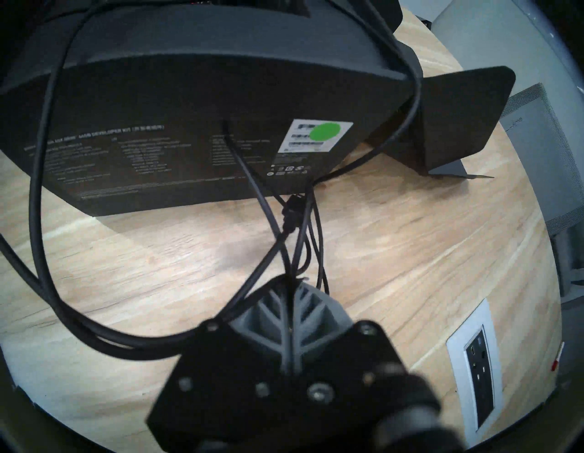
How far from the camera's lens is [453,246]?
0.970 feet

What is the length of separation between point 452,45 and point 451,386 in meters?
2.794

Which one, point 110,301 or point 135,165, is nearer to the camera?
point 135,165

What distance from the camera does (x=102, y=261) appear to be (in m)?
0.165

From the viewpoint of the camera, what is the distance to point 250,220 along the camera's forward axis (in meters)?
0.215

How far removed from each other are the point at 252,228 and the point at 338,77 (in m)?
0.152

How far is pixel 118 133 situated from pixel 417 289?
0.311m

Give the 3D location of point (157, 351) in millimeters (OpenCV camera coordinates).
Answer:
(-46, 45, 68)

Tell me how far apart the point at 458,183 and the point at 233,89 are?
1.301 feet

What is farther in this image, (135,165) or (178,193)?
(178,193)

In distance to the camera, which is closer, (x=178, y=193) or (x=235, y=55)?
(x=235, y=55)

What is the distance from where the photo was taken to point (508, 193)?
15.92 inches

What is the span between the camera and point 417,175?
1.007 ft

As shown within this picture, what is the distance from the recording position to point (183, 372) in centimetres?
5.6

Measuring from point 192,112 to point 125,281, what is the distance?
0.156 m

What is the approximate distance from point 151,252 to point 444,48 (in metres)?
0.857

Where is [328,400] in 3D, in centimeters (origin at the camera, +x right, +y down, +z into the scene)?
(0.9, 4.3, 4.7)

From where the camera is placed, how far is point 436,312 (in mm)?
255

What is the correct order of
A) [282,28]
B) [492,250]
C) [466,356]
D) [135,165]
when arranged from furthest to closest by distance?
1. [492,250]
2. [466,356]
3. [135,165]
4. [282,28]

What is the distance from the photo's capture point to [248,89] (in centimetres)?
8.7

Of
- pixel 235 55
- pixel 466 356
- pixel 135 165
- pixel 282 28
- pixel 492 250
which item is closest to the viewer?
pixel 235 55

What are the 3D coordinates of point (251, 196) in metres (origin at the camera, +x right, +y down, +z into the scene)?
(-0.037, -0.023, 0.215)

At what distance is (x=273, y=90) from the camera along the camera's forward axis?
0.297ft
